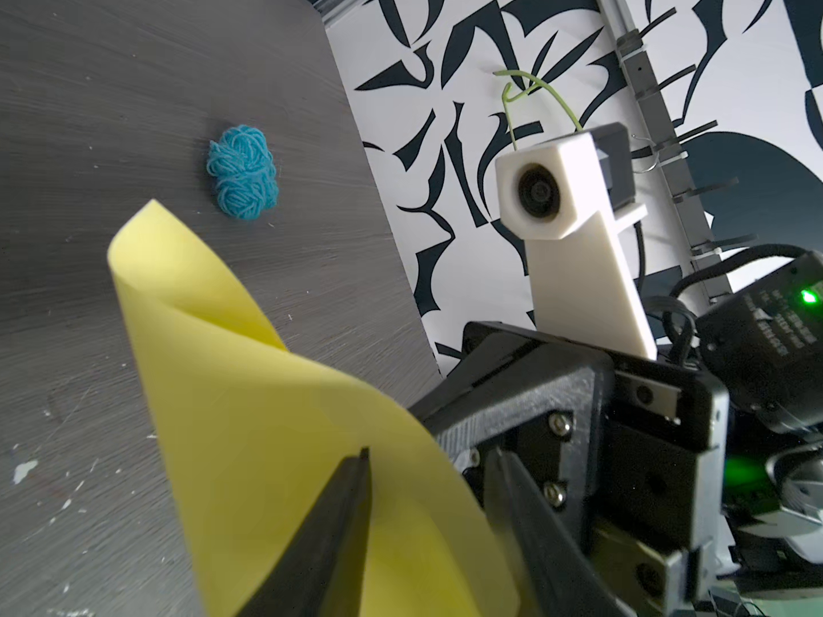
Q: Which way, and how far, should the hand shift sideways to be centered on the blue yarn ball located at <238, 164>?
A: left by 18 centimeters
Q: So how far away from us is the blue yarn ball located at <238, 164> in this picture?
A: 37 centimeters
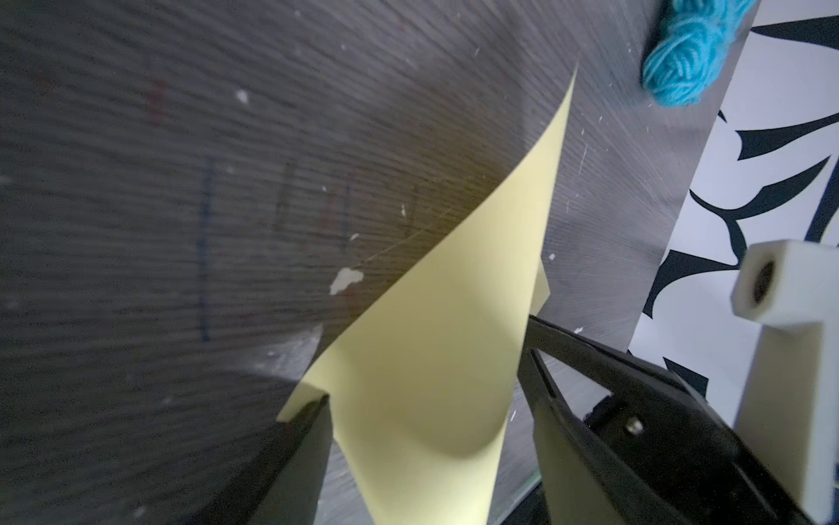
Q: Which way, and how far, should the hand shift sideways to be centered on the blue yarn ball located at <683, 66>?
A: right by 15 centimeters
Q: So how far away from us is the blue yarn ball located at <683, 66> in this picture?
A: 18 centimeters
